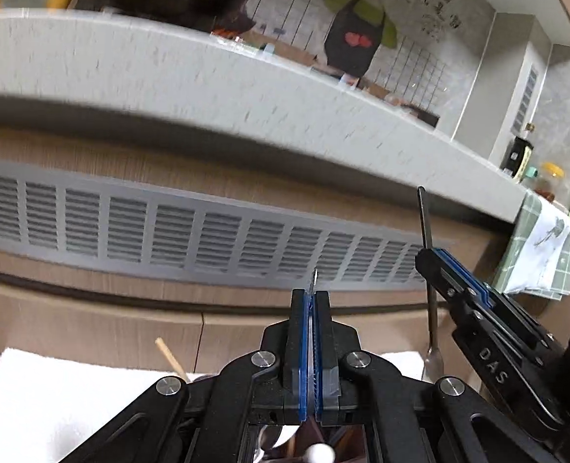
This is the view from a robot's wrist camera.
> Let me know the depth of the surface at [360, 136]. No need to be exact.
Roughly 209 millimeters from the viewpoint.
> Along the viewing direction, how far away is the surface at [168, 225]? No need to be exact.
Around 221 millimeters.
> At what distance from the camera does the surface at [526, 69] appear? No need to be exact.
Somewhere near 695 millimeters.
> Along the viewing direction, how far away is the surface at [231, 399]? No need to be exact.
I'd estimate 64 millimeters.
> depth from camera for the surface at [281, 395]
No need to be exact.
It's about 72 millimeters away.
